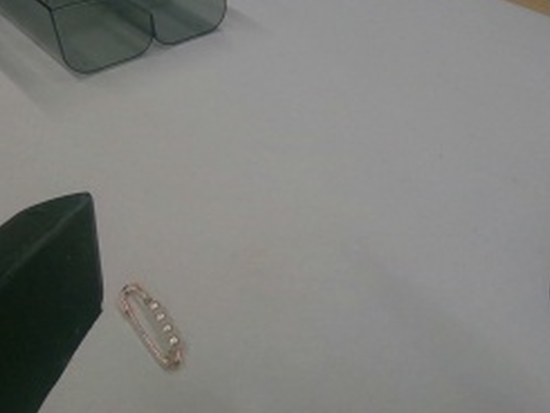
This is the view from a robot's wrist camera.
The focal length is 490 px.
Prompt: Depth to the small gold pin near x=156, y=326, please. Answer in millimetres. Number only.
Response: 175

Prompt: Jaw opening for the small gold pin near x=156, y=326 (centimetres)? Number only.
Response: 1.3

